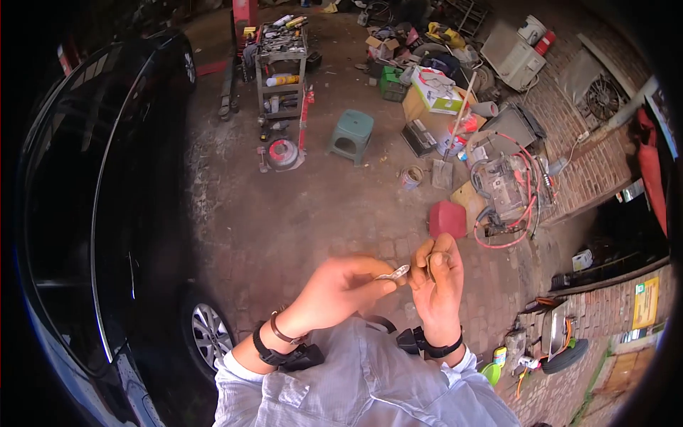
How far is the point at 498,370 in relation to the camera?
1.262m

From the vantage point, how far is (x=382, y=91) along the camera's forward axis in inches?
86.79

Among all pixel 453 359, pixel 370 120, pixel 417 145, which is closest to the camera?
pixel 453 359

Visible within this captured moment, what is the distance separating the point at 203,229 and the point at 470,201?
6.917ft

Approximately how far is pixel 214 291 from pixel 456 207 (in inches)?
76.35

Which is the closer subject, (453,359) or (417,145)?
(453,359)

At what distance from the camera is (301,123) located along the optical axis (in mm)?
1343

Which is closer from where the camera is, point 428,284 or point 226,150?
point 428,284

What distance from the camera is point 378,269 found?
235 mm

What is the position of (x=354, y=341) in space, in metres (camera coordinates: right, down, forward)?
(0.007, 0.214, 0.323)

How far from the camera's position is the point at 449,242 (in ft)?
0.850

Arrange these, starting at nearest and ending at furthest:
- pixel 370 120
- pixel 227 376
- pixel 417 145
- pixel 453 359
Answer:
pixel 227 376 < pixel 453 359 < pixel 370 120 < pixel 417 145

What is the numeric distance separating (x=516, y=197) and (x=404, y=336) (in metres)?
1.314

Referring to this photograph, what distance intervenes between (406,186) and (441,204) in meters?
0.356

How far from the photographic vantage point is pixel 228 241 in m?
1.420

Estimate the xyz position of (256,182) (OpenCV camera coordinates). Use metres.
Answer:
(-0.734, -0.249, 1.605)

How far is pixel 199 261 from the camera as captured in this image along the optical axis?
1311 mm

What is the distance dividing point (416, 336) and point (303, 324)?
207mm

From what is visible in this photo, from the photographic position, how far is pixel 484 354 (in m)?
1.544

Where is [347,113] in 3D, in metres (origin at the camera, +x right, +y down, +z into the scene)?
(-0.022, -0.782, 1.587)

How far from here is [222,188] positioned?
1.554m

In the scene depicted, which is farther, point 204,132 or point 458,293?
point 204,132

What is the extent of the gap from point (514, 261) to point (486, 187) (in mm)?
1266
